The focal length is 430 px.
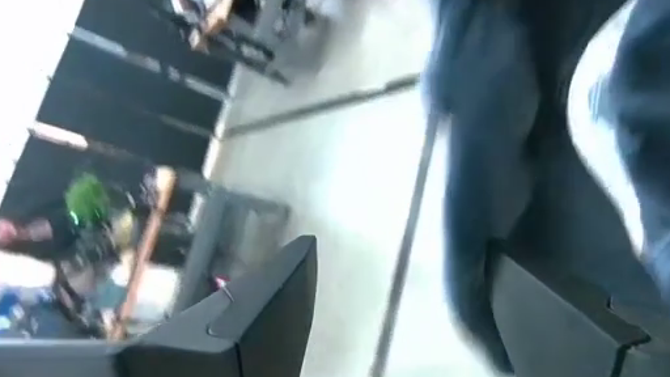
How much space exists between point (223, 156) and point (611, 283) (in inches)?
193.83

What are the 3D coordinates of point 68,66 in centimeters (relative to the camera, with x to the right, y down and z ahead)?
(-250.3, -115.7, 417.4)

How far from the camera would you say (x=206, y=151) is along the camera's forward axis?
194.70 inches

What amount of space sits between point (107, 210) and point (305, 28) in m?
2.124

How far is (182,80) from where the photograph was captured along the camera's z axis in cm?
472.4

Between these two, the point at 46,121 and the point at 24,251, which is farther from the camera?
the point at 46,121

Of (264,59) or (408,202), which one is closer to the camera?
(408,202)

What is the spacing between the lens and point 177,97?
473.3 cm

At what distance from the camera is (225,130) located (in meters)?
5.006

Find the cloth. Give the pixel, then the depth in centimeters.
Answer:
(564, 169), 11.5 centimeters

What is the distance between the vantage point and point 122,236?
2.756 metres

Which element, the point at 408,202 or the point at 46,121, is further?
the point at 46,121

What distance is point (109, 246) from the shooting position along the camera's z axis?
9.112 feet

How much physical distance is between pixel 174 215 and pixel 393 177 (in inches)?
58.61

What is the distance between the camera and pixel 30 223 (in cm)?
278.5

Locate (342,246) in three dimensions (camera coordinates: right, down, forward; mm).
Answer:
(44, 321, 2352)

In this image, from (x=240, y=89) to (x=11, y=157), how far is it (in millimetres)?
2245

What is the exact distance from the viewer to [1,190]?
3.577 meters
